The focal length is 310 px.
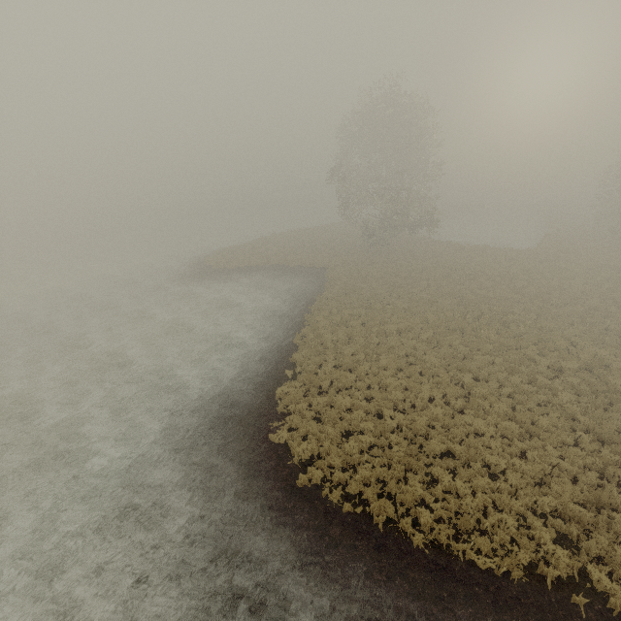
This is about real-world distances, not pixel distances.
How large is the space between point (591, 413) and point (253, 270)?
31115 mm

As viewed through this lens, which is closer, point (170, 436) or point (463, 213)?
point (170, 436)

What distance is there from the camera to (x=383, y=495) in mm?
10906

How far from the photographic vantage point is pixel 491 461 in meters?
11.6

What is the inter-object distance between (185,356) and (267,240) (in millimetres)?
32436

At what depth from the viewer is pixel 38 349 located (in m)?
22.0

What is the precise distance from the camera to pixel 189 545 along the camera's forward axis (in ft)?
32.5

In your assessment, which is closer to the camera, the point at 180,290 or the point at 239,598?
the point at 239,598

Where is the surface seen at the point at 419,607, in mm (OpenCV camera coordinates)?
(2867, 7812, 8156)

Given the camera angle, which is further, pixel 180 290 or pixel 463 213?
pixel 463 213

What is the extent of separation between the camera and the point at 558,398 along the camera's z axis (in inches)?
557

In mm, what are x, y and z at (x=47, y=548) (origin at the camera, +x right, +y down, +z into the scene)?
(-8604, 7780, 10141)

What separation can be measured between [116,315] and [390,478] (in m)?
25.6

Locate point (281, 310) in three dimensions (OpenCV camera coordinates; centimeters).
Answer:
(-238, -4, 2586)

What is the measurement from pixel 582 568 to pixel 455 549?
3.36m

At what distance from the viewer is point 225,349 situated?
20672mm

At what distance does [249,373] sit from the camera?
1803 cm

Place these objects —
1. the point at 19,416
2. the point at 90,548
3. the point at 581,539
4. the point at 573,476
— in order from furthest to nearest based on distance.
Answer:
the point at 19,416, the point at 573,476, the point at 90,548, the point at 581,539

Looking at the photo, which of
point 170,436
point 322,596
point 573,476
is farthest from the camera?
point 170,436
